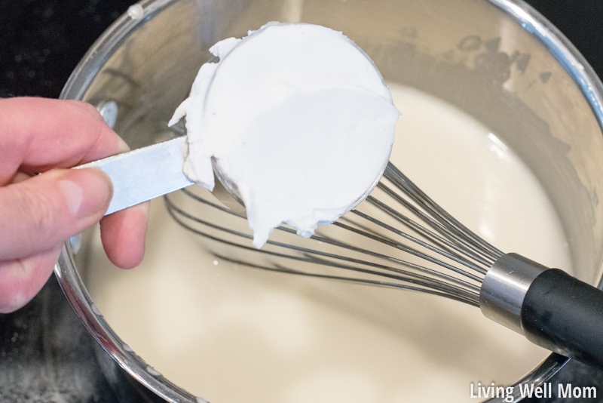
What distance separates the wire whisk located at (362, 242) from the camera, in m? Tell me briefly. The camera is separated from the wire whisk located at (362, 242) by 0.356 metres.
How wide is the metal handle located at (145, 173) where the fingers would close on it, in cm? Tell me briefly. To grasp the metal handle located at (145, 173), the gripper must open about 1.6 centimetres.
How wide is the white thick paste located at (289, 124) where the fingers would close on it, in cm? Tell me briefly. The estimated width of the white thick paste located at (289, 124) is 6.4 centimetres.
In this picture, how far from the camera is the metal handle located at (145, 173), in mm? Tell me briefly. The camera sees the metal handle located at (145, 173) at a depth of 250 millimetres.
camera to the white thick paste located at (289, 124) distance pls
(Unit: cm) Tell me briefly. The white thick paste located at (289, 124) lies at roughly 24.8 centimetres from the camera.
